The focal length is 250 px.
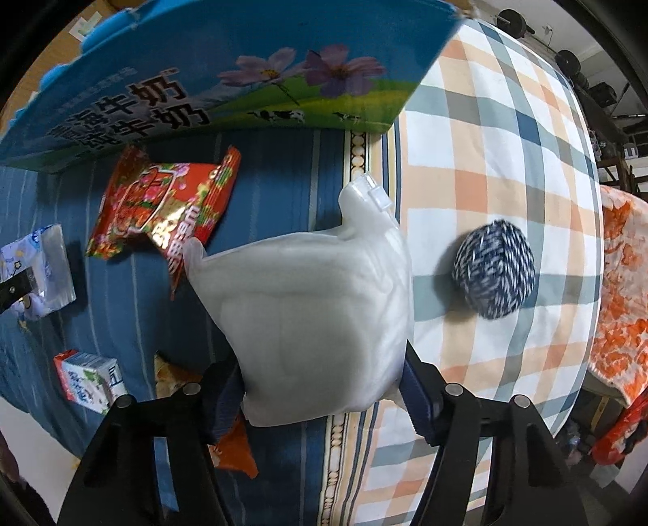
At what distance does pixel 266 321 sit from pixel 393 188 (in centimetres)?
8.1

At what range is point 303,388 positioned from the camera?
84 millimetres

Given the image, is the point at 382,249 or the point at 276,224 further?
the point at 276,224

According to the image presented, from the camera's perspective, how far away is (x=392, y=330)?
0.09 m

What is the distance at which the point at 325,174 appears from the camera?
107 millimetres

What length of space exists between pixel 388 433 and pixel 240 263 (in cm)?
12.9

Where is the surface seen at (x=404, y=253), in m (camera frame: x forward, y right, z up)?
(0.091, 0.031, 0.008)

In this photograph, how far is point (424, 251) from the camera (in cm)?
11.2

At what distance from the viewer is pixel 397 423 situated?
0.12 m

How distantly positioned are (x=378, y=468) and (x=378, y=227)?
0.16 meters

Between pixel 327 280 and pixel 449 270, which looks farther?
pixel 449 270

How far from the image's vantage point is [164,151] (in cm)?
10.3

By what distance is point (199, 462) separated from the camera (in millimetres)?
41

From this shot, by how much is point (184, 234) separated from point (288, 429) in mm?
119

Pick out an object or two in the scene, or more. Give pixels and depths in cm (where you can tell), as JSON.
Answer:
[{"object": "blue-and-white yarn ball", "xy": [494, 268]}, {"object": "white translucent pouch", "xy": [308, 315], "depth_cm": 8.2}]

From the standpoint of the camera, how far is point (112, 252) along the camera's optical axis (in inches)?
4.14

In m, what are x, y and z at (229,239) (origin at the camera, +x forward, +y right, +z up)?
(0.109, -0.043, 0.016)
